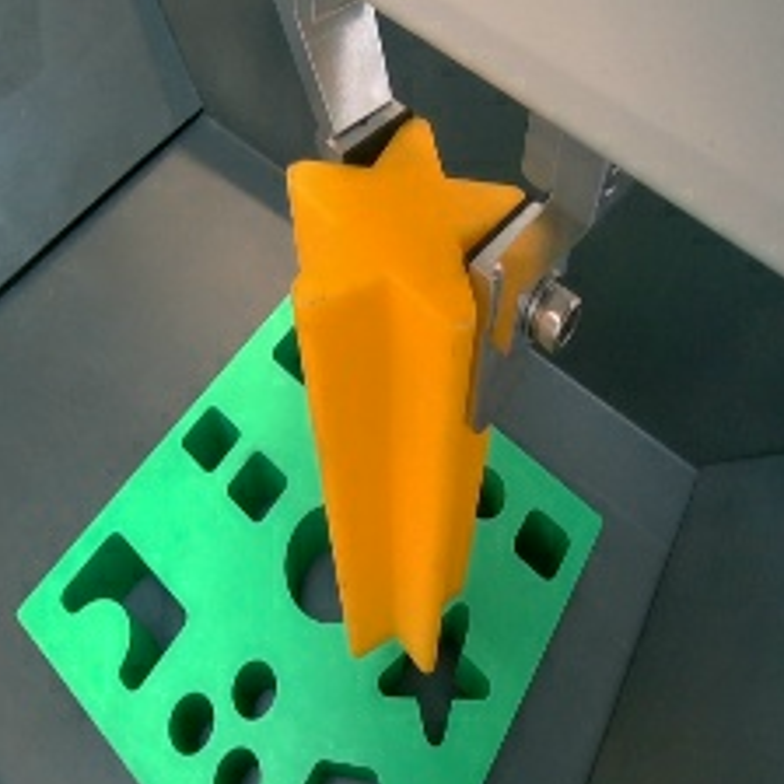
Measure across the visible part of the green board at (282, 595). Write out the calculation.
Actual span: about 22.7 cm
Edge pixels: (138, 476), (489, 766)
Span in pixels = sqrt((489 - 138)^2 + (766 - 476)^2) = 455 px
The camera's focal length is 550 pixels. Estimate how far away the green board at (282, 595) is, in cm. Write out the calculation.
Depth = focal length * actual span / span in pixels = 550 * 22.7 / 455 = 27.4 cm
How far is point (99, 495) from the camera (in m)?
0.365
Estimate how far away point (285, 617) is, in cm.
28.8
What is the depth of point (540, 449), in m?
0.390
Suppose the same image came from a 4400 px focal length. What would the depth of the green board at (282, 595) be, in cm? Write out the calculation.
Depth = focal length * actual span / span in pixels = 4400 * 22.7 / 455 = 219.5 cm
